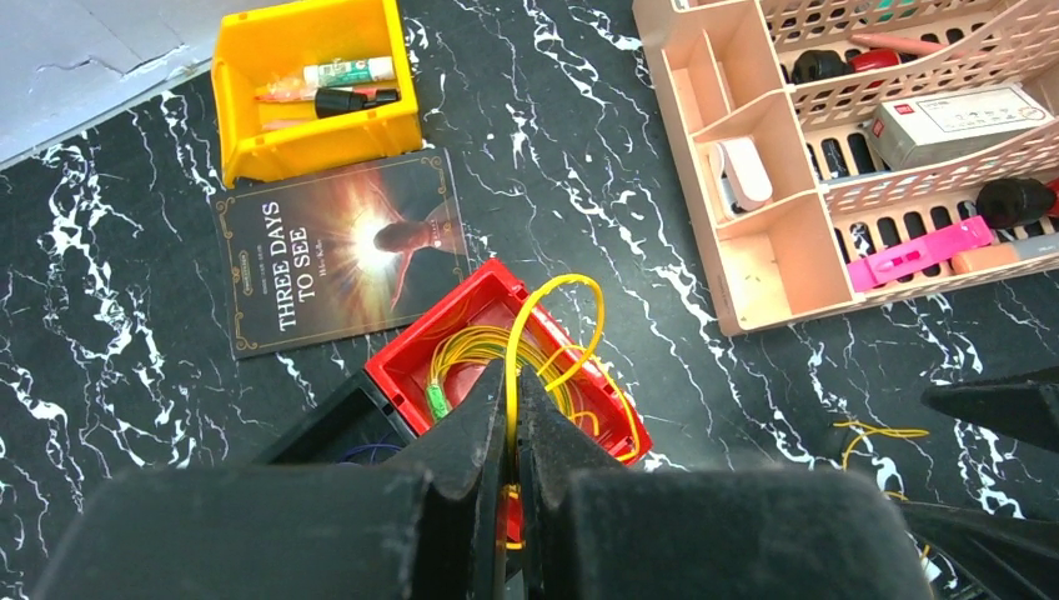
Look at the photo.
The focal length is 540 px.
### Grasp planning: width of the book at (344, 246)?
14.3cm

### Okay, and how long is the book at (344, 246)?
20.8cm

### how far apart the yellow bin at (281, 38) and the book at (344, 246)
18.4cm

